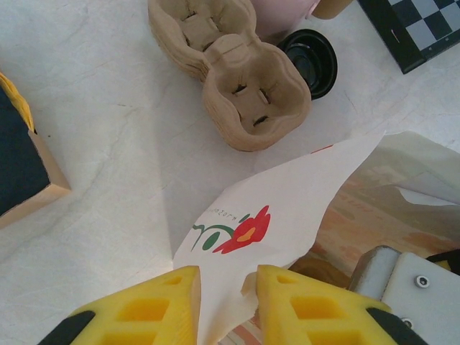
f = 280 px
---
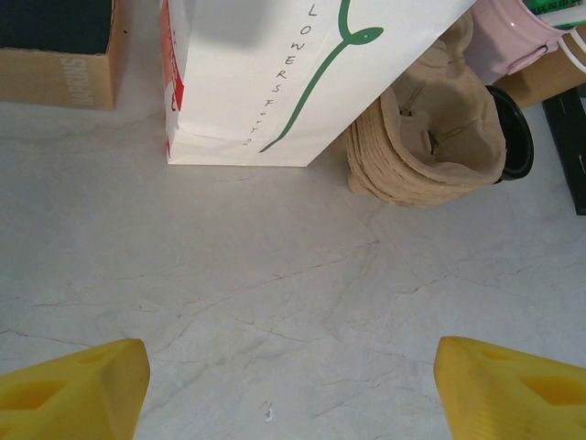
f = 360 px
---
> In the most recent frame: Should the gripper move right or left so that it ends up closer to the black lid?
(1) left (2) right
2
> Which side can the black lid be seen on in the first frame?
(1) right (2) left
1
